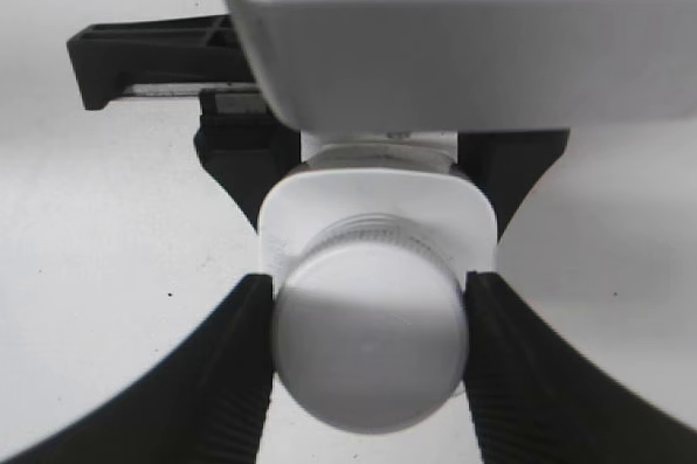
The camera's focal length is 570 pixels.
Query: Is the separation between the bottle at (374,202) and the tool tip below 5cm? Return JSON.
Result: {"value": true}
Query: my fingertips and the cap at (370,350), less than 4cm apart? Return JSON.
Result: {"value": true}
